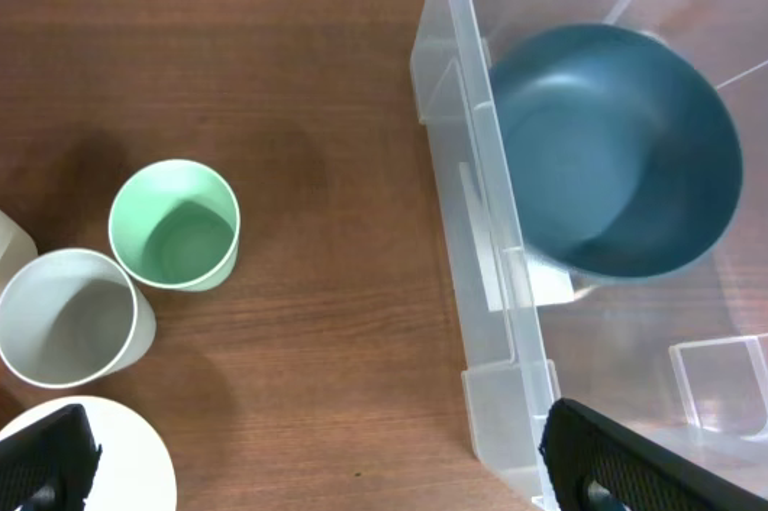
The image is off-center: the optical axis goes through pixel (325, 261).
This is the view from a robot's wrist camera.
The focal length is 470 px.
Work out the vector from the gripper's fingertips to the green cup, giving x, y, z in mm along the camera axes x right, y down, z forward.

-112, -61, 254

